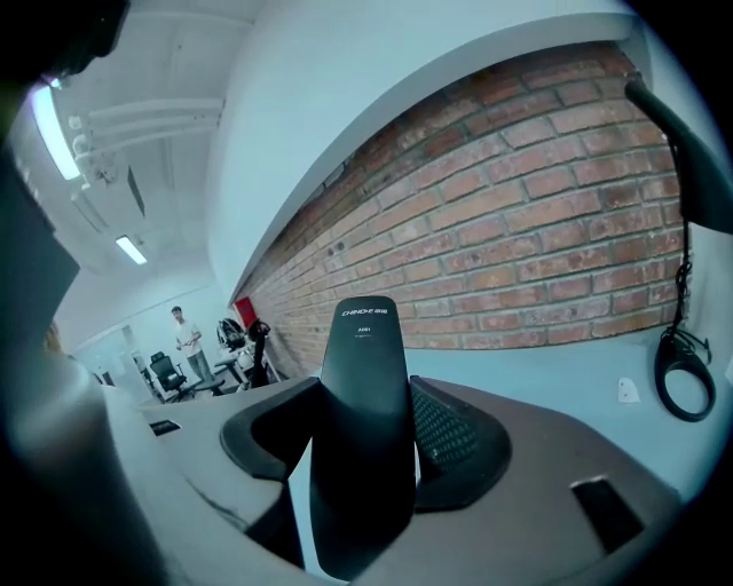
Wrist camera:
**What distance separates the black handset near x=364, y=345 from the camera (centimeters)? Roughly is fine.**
11 cm

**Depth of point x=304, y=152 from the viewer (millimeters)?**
427 mm

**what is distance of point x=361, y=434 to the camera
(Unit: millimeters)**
85 mm

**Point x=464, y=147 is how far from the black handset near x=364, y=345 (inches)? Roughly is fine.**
19 in

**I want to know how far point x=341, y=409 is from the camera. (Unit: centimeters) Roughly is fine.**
9 cm

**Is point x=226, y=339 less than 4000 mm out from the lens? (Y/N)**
Y

